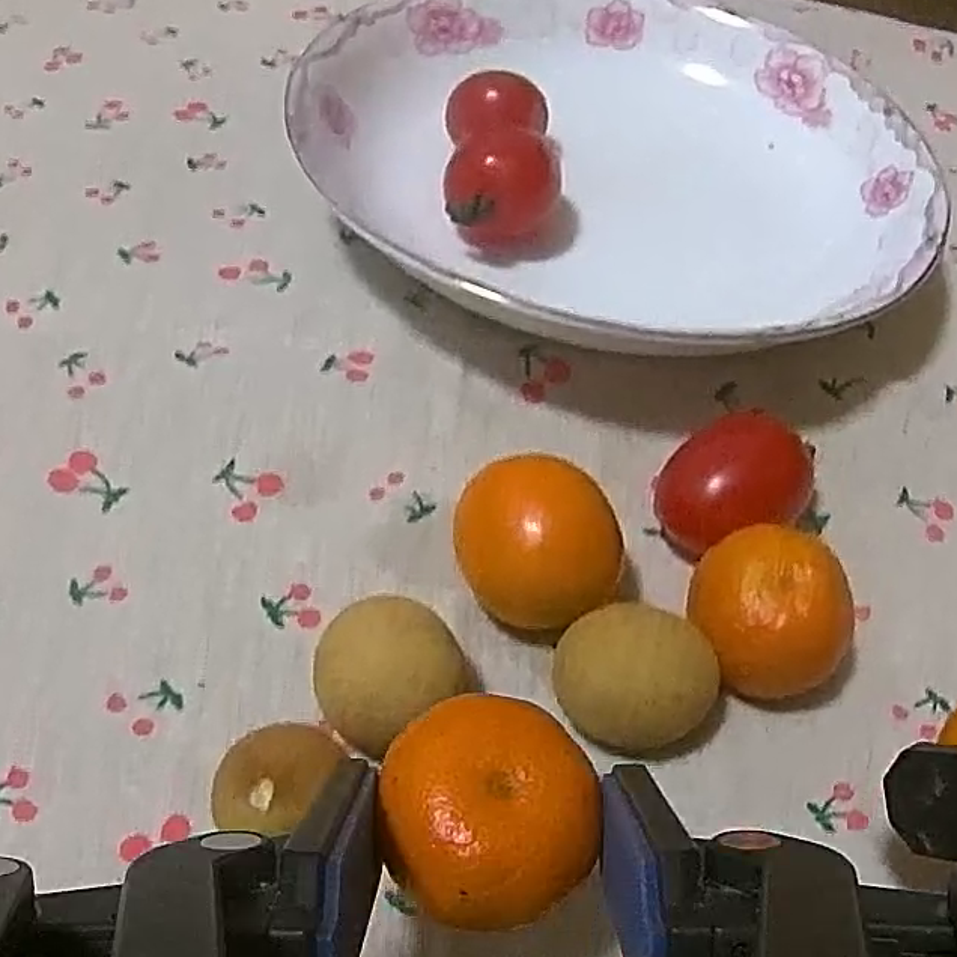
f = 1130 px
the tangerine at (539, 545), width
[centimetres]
3.2 centimetres.
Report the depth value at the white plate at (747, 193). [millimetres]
328 millimetres.
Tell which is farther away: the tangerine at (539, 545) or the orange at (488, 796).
The tangerine.
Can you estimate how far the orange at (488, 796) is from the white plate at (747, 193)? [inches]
9.5 inches.
